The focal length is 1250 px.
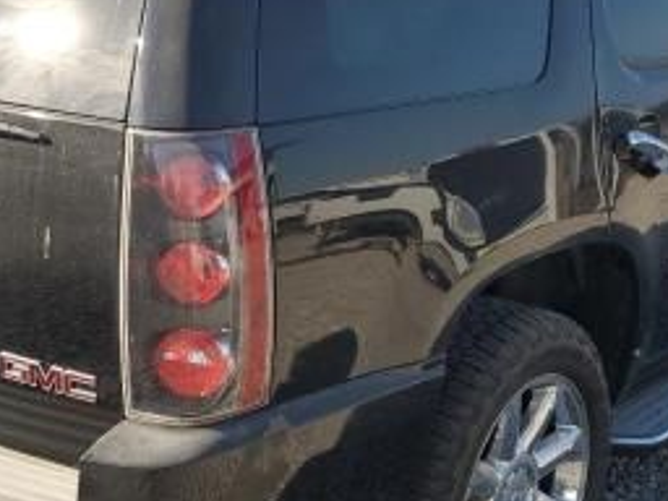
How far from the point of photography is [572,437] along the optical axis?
296 centimetres

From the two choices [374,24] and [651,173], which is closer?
[374,24]

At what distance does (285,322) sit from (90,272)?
338 millimetres

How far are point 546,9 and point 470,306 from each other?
0.71 metres

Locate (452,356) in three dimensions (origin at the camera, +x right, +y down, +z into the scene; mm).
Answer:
(246, 218, 2587)

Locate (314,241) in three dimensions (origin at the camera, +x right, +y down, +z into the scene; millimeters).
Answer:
(-33, -16, 2164)

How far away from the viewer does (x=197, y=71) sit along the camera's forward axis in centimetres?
203

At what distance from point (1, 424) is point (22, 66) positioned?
65cm

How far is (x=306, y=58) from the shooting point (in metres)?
2.19

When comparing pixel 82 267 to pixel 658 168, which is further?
pixel 658 168

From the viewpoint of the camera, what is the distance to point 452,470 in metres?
2.53

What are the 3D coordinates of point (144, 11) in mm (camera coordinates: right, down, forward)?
(-311, -394, 2060)

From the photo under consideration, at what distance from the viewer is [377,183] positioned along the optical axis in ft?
7.47

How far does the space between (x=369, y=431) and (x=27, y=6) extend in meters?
0.98

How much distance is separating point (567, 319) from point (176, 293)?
3.77ft

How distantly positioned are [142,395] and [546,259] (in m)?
1.12

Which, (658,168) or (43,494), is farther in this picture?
(658,168)

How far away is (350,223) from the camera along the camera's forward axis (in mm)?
2230

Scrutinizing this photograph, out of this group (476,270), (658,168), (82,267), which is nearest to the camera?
(82,267)

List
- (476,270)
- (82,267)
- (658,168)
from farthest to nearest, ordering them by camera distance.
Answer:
1. (658,168)
2. (476,270)
3. (82,267)

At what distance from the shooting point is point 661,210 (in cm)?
315

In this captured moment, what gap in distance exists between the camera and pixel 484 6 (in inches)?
104

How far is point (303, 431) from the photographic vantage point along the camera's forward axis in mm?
2195
